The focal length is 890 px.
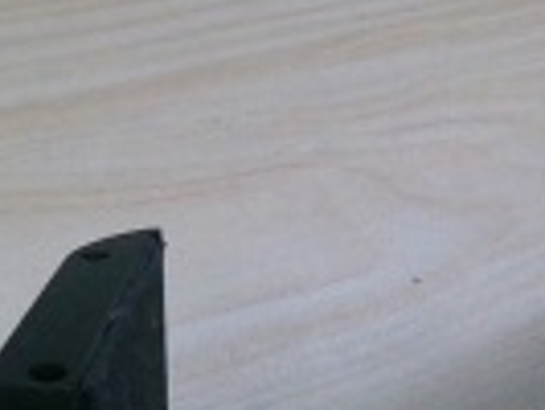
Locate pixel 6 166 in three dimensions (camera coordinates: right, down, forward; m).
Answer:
(-0.052, -0.007, 0.178)

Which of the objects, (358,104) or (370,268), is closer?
(370,268)

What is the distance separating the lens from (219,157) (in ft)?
0.601

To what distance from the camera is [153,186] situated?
0.178 meters

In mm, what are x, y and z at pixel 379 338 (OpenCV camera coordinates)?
(20, 25, 163)

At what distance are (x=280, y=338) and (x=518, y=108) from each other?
0.257ft

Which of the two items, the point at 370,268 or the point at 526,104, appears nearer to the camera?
the point at 370,268

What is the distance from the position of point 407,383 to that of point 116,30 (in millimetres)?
100

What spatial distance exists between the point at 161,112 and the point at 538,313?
8.6cm

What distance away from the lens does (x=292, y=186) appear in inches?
7.11

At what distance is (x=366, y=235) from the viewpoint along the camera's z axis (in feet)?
0.574

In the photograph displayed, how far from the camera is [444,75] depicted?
201 mm

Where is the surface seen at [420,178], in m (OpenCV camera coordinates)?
(0.031, -0.005, 0.184)

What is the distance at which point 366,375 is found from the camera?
0.158 meters

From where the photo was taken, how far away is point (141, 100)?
190 mm

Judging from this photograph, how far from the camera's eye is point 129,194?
0.177 m

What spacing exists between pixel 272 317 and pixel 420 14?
0.088 meters

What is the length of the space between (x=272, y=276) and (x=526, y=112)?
71 millimetres

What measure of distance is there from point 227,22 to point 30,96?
0.153 feet

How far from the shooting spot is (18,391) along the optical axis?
76 mm

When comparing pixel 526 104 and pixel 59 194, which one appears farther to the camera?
pixel 526 104
